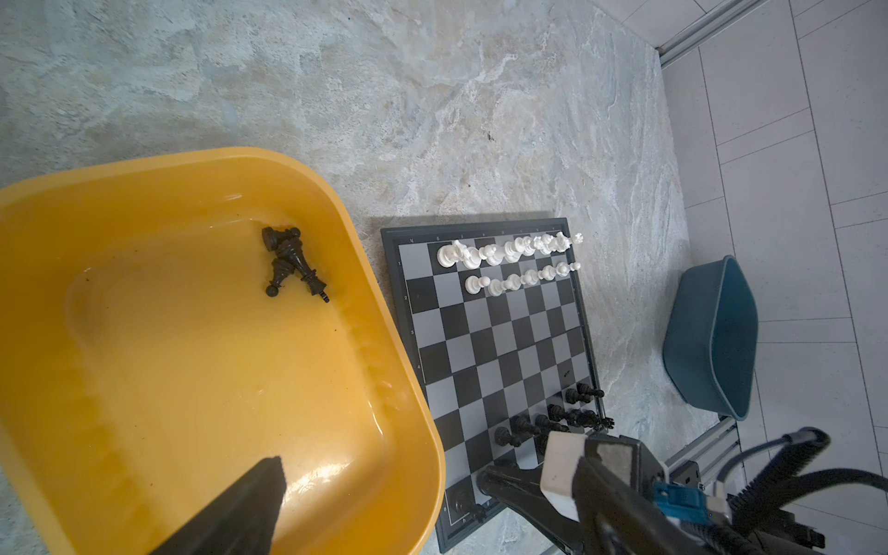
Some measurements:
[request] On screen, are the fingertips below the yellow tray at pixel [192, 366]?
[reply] Yes.
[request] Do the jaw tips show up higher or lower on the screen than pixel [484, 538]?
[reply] The jaw tips are higher in the picture.
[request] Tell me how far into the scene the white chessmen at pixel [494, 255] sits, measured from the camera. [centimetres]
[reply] The camera sees the white chessmen at pixel [494, 255] at a depth of 29.8 cm.
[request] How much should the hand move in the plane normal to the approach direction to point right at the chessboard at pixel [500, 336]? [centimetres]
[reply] The sideways and vertical offset from the gripper's axis to the chessboard at pixel [500, 336] is 7.3 cm right and 8.4 cm down.
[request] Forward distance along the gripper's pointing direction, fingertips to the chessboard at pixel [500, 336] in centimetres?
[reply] Projected onto the approach axis, the distance from the fingertips to the chessboard at pixel [500, 336] comes to 19.3 cm.
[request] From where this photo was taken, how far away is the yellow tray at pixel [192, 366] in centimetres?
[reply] The camera is separated from the yellow tray at pixel [192, 366] by 19.5 cm.
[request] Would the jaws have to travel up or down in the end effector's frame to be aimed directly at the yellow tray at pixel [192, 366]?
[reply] To aim directly at the yellow tray at pixel [192, 366], the end effector must shift, in its own frame, down.
